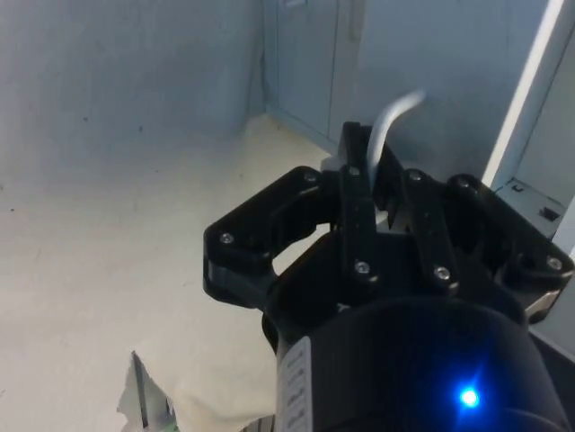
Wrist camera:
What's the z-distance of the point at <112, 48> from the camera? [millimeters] 444 millimeters
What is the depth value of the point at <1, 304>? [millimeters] 507 millimeters
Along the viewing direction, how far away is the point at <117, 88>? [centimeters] 46.7 centimeters
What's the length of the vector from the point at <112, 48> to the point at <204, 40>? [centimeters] 9.1 centimeters
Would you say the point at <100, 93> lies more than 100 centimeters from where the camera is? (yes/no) no
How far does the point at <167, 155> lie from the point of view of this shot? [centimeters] 54.7 centimeters
